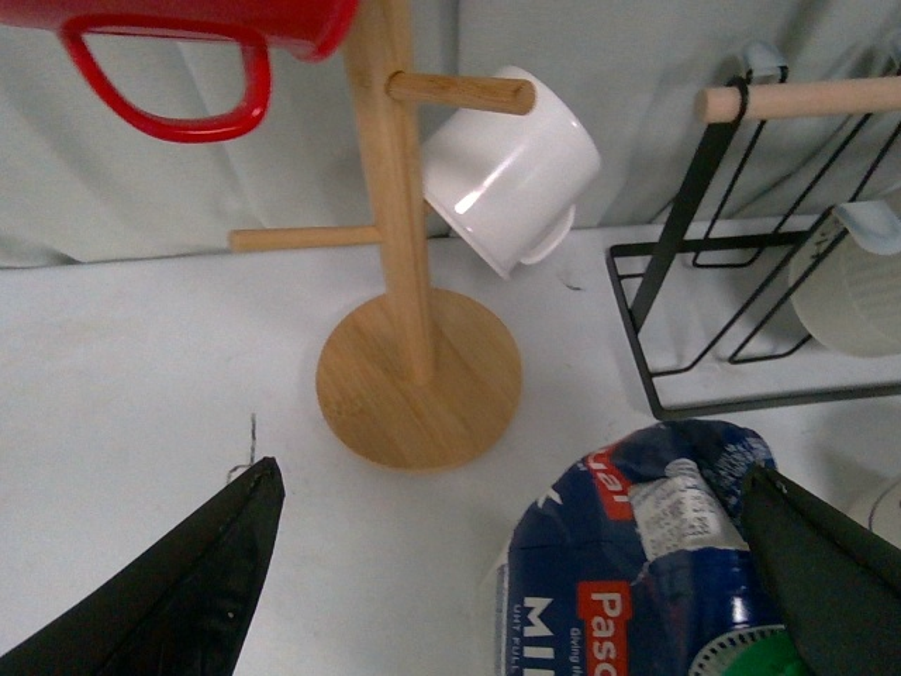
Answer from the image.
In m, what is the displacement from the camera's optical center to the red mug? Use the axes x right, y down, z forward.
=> (-0.034, -0.075, 0.132)
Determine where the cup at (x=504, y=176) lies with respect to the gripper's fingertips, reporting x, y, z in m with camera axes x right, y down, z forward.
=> (0.013, -0.090, 0.125)
